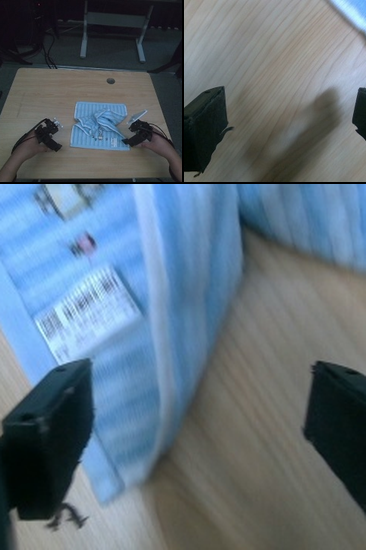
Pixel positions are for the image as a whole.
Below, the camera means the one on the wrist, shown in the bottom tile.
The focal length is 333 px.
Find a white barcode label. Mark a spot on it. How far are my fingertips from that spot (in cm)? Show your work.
Where the fingertips would meet: pixel (193, 385), depth: about 11.2 cm
White barcode label: pixel (87, 313), depth: about 14.1 cm
Forward = object depth - fingertip depth = 14.1 - 11.2 = 2.9 cm
Right of the fingertips: about -4.3 cm
Down from the fingertips: about -2.9 cm
Distance = sqrt(forward^2 + right^2 + down^2) = sqrt(2.9^2 + (-4.3)^2 + (-2.9)^2) = 5.9 cm
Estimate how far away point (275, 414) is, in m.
0.134
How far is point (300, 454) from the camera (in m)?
0.131
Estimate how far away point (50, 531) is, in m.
0.132
